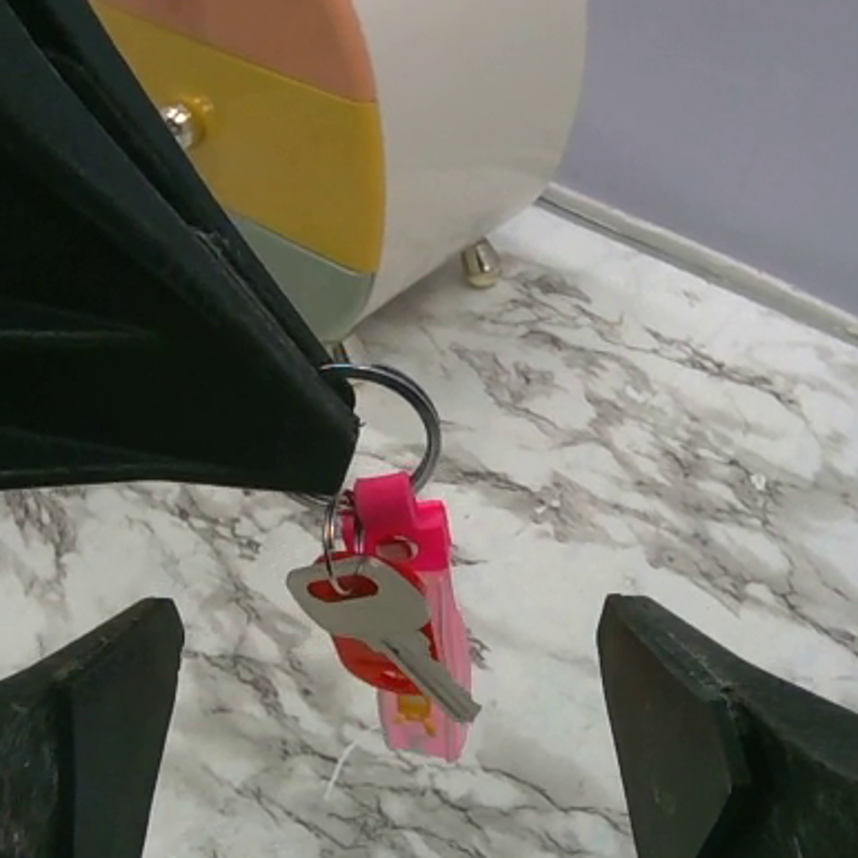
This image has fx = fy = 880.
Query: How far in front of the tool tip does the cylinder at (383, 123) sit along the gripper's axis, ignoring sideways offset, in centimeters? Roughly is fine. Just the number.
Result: 27
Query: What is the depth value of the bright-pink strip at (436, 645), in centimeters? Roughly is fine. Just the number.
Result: 16
